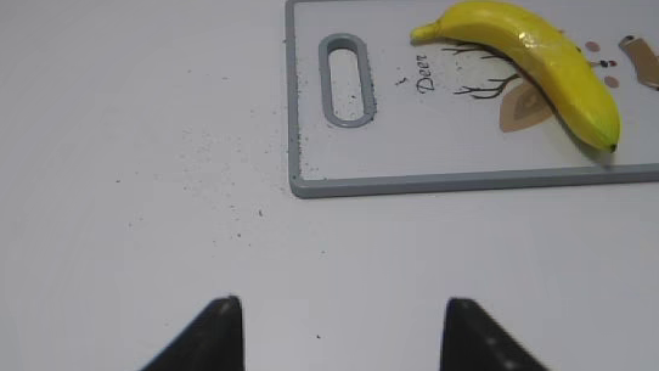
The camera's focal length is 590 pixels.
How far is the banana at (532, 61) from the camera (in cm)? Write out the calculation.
Physical span ≈ 15.7 cm
Edges: (446, 11), (618, 112)
Apparent span = √((618 − 446)² + (112 − 11)²) = 199 px
Depth = focal length × physical span ÷ apparent span = 590 × 15.7 ÷ 199 = 46.5 cm
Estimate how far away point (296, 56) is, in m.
0.501
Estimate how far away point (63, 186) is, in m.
0.427
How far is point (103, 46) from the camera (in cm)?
52.3
